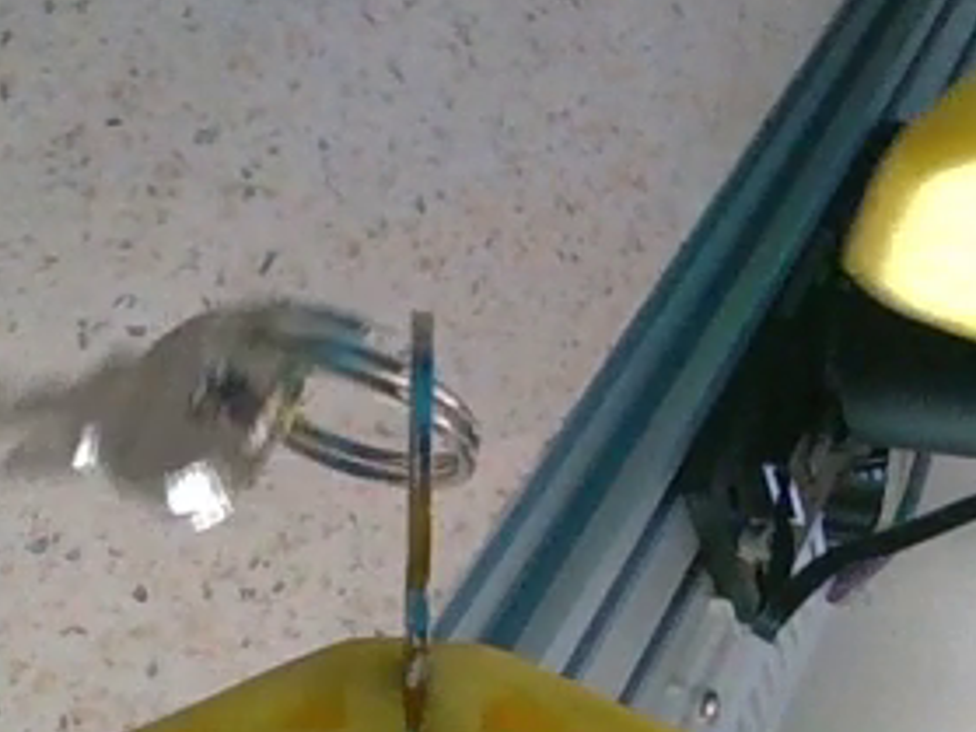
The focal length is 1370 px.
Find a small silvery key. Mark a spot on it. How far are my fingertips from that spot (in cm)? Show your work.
Where the fingertips would meet: at (406, 723), depth ≈ 9.3 cm
Small silvery key: at (183, 418), depth ≈ 24.3 cm
Ahead = object depth - fingertip depth = 24.3 - 9.3 = 15.0 cm
Right of the fingertips ≈ -3.8 cm
Down from the fingertips ≈ 0.1 cm
Straight-line distance = √(ahead² + right² + down²) = √(15.0² + (-3.8)² + 0.1²) = 15.5 cm
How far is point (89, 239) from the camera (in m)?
0.228
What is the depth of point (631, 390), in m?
0.374
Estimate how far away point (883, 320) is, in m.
0.430
